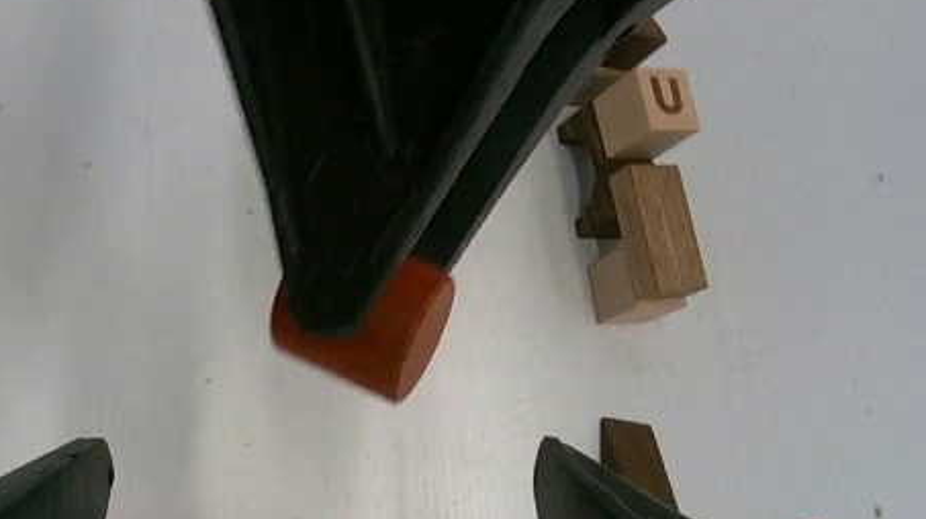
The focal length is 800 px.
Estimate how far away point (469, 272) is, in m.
0.37
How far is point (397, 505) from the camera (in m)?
0.33
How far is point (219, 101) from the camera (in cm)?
33.8
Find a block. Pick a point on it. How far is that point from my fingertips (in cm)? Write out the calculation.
Where the fingertips would meet: pixel (320, 462), depth ≈ 14.9 cm
Block: pixel (646, 115), depth ≈ 34.5 cm
Ahead = object depth - fingertip depth = 34.5 - 14.9 = 19.6 cm
Right of the fingertips ≈ 13.3 cm
Down from the fingertips ≈ -12.8 cm
Straight-line distance = √(ahead² + right² + down²) = √(19.6² + 13.3² + (-12.8)²) = 26.9 cm
